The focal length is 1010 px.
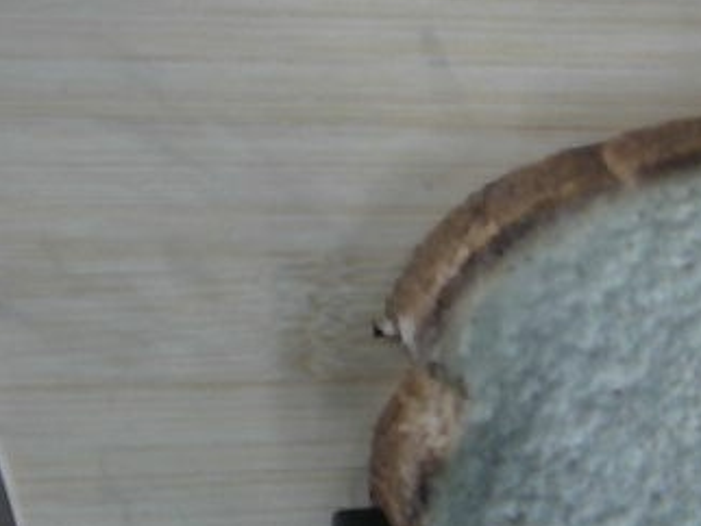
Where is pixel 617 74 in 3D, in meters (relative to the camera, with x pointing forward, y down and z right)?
(0.145, -0.027, 0.038)

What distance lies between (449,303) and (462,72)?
3.3 centimetres

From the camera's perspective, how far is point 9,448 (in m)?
0.149

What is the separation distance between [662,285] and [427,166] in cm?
3.6

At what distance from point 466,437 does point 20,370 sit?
0.064 meters

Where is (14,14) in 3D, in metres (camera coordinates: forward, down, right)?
(0.130, -0.033, -0.044)

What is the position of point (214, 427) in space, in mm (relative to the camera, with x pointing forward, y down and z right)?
(152, 25, -20)

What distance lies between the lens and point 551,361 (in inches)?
5.38

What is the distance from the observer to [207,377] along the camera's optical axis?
0.150 meters

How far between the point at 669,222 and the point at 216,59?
0.209 feet

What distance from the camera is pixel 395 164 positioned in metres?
0.144

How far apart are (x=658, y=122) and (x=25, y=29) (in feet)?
0.296

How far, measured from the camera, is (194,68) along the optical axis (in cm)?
13.6

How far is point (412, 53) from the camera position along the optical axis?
0.458 ft

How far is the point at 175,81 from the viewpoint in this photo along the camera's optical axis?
0.136 meters

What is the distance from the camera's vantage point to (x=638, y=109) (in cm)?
14.7

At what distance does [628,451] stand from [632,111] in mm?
48

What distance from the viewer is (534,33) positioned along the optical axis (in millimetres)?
141
